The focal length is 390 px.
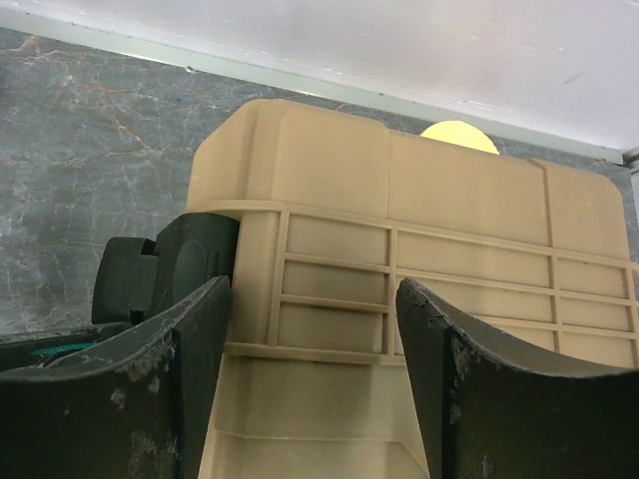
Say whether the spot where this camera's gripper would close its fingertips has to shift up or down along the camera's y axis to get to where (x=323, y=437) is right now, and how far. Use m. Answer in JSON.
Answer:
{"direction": "down", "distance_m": 0.054}

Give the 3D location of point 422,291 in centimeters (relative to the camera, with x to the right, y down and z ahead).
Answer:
(3.4, 1.6, 12.6)

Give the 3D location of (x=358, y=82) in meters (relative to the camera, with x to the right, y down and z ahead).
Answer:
(0.048, -0.184, 0.452)

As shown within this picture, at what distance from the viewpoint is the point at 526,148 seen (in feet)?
1.631

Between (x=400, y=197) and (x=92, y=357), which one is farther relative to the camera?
(x=400, y=197)

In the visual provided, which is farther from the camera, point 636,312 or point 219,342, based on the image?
point 636,312

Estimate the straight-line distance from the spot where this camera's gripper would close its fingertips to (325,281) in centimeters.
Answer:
0.8

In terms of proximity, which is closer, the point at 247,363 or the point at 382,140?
the point at 247,363

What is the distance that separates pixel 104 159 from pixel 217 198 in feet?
0.808

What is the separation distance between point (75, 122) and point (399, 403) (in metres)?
0.369

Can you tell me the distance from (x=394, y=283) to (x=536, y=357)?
8.7 centimetres

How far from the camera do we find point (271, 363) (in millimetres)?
142

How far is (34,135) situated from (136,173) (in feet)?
0.298

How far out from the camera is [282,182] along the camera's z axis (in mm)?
160

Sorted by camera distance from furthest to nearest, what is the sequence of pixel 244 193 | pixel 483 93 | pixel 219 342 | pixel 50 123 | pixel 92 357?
1. pixel 483 93
2. pixel 50 123
3. pixel 244 193
4. pixel 219 342
5. pixel 92 357

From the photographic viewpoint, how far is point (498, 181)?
0.191m

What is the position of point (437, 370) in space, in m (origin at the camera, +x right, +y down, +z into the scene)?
(0.032, 0.034, 0.103)

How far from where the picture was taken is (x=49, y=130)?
34.8cm

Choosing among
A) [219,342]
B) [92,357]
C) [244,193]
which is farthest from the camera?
[244,193]

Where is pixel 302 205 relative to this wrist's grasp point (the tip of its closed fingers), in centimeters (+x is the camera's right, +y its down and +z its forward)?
(-0.4, -3.2, 0.9)

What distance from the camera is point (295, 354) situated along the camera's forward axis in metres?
0.143

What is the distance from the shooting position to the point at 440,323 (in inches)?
3.98

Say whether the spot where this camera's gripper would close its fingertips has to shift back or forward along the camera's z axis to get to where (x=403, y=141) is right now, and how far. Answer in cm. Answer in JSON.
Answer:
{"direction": "forward", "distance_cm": 3.1}

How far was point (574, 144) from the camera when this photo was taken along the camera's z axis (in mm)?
531

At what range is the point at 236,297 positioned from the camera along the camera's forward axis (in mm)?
151

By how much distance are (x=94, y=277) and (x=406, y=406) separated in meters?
0.289

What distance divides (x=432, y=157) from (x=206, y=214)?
0.106m
